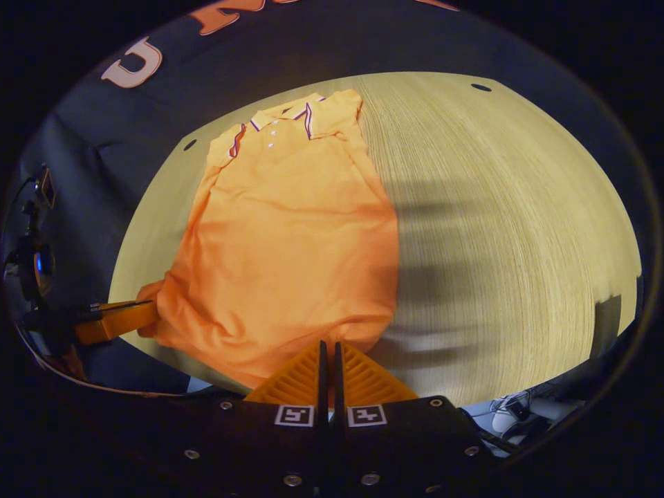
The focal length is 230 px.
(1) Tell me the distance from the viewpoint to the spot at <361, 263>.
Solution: 0.180 metres or so.
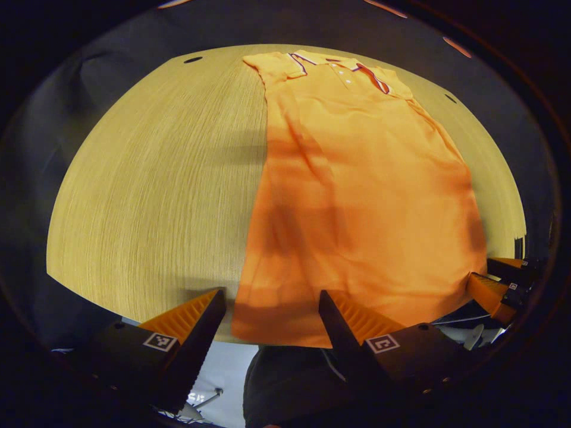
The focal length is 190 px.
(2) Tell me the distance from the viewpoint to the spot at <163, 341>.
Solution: 0.056 metres or so.
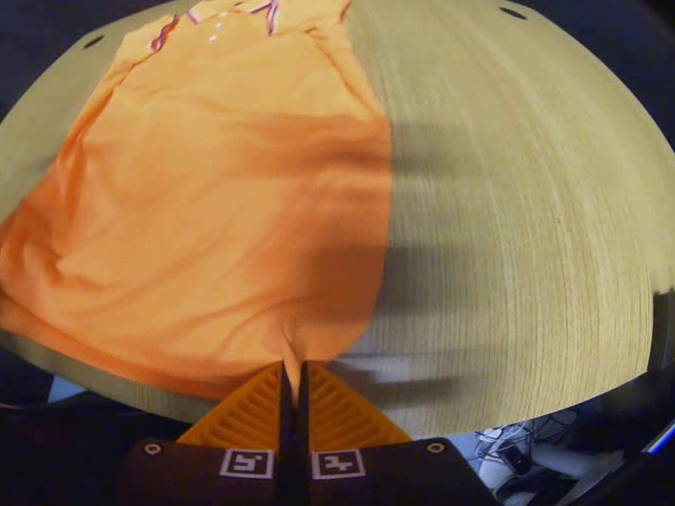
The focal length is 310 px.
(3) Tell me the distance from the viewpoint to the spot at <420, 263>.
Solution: 0.151 metres or so.
